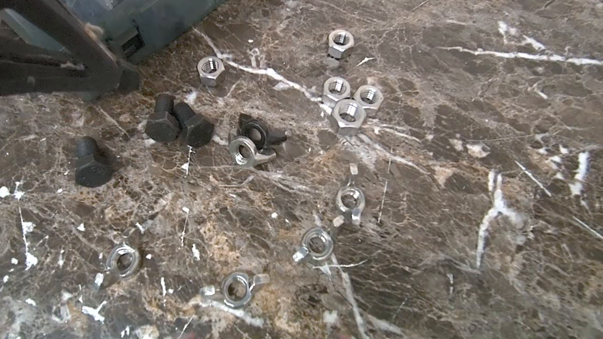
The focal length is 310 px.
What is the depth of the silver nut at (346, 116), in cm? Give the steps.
Actual span ≈ 2.7 cm
Endpoints: (338, 133), (355, 100)
Apparent span = √((355 - 338)² + (133 - 100)²) = 37 px
Depth = focal length · actual span / apparent span = 310 · 2.7 / 37 = 22.6 cm
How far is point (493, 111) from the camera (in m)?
0.247
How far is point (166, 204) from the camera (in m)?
0.217
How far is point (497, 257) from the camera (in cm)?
20.0
